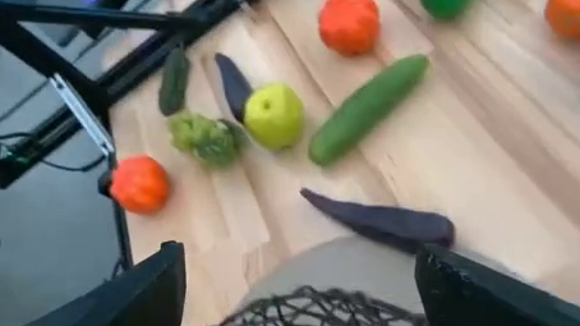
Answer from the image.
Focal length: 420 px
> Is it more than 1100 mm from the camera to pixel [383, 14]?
No
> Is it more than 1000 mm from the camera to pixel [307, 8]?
No
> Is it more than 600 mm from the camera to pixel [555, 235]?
No
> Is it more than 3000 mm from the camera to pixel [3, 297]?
No
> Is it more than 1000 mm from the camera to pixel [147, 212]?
No
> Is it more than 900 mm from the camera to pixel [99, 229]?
Yes
